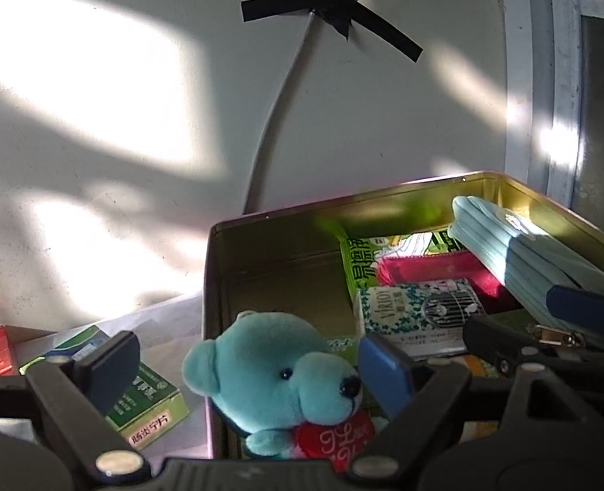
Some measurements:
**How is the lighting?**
Bright sunlight patches with shadows

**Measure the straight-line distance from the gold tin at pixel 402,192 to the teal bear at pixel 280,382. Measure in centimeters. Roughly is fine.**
The estimated distance from the teal bear at pixel 280,382 to the gold tin at pixel 402,192 is 28 cm.

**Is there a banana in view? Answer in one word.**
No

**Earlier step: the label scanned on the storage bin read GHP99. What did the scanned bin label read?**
GHP99

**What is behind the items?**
A pale wall

